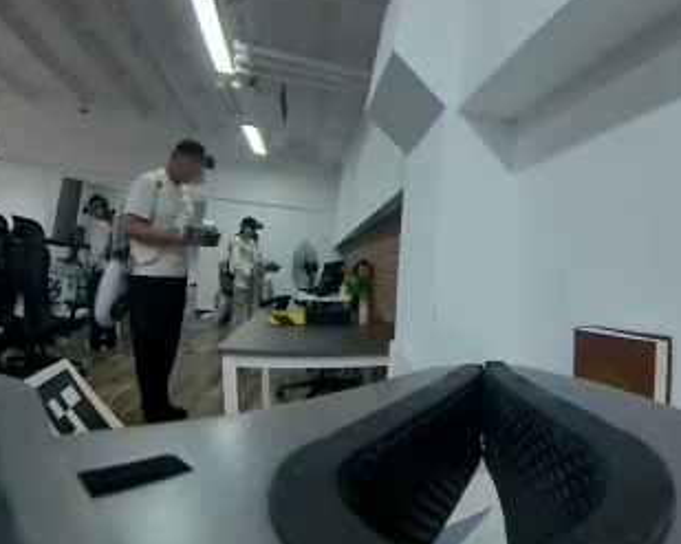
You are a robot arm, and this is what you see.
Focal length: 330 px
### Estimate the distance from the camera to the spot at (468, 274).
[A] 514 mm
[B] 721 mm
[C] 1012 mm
[B] 721 mm

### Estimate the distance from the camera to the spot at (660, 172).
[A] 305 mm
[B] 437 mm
[A] 305 mm

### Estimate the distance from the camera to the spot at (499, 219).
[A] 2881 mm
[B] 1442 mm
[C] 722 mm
[C] 722 mm

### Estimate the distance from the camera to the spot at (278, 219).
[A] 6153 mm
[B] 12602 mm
[A] 6153 mm

